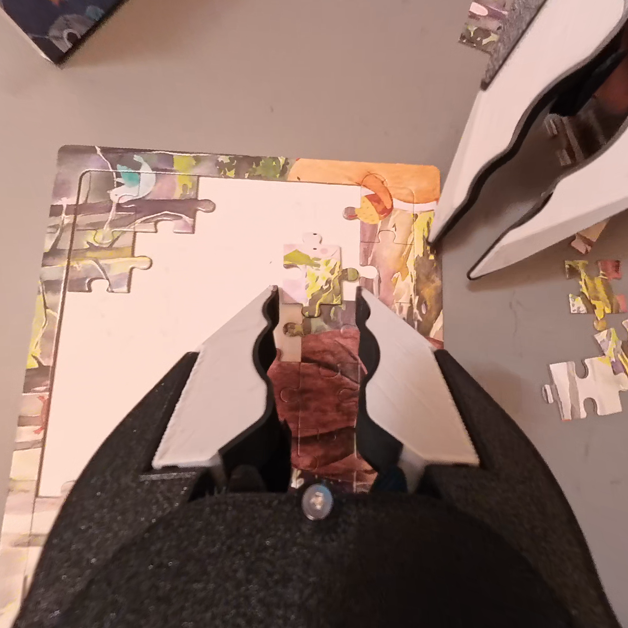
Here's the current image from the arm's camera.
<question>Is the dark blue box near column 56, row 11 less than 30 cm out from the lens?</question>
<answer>Yes</answer>
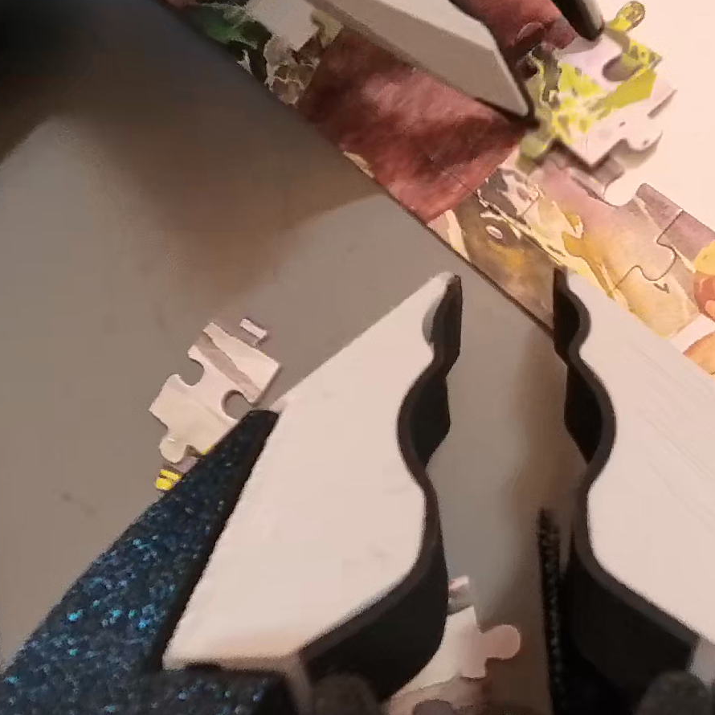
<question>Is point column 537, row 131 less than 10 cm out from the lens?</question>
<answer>No</answer>
